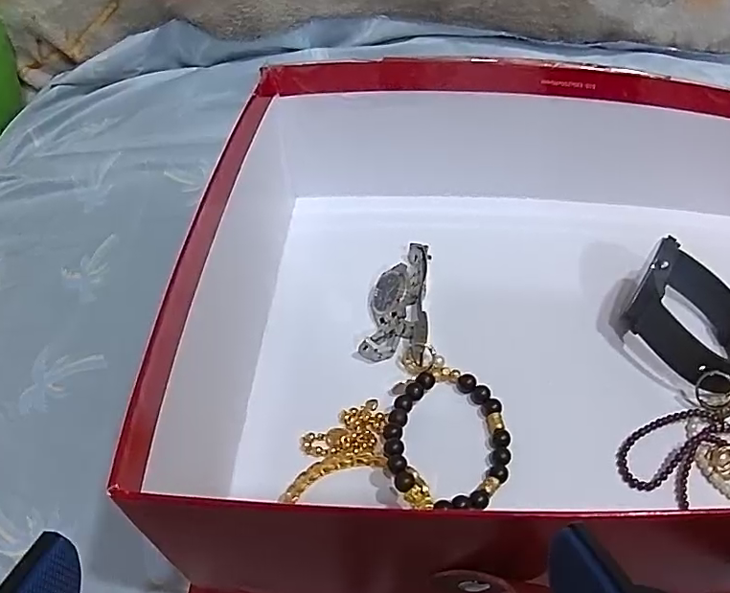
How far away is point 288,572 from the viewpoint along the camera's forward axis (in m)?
0.158

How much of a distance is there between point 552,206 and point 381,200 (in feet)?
0.339

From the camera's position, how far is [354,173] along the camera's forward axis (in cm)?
34.4

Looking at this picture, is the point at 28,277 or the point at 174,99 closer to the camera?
the point at 28,277

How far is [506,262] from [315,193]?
122 mm

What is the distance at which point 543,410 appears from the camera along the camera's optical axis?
0.245 metres

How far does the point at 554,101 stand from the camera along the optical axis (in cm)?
29.9

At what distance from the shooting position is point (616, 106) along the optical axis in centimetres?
29.6

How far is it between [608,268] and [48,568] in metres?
0.300

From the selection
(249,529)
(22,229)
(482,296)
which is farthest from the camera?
(22,229)

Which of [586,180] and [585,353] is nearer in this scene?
[585,353]

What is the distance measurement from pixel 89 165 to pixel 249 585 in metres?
0.344

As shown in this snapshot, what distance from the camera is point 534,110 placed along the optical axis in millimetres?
304

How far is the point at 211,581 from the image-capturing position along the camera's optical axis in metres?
0.177

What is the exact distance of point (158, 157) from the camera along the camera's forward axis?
0.398 metres

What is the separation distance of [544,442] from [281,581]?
12.6 centimetres

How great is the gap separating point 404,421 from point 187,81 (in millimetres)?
368

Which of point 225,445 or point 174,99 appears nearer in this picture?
point 225,445

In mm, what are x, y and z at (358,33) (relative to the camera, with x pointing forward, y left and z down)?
(478, 1, -231)

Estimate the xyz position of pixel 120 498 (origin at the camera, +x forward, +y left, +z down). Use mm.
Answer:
(131, 60, 50)

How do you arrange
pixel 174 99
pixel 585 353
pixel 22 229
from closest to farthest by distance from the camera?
pixel 585 353
pixel 22 229
pixel 174 99

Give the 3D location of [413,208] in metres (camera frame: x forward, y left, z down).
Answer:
(0.345, -0.029, -0.052)

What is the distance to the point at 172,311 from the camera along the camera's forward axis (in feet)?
0.594
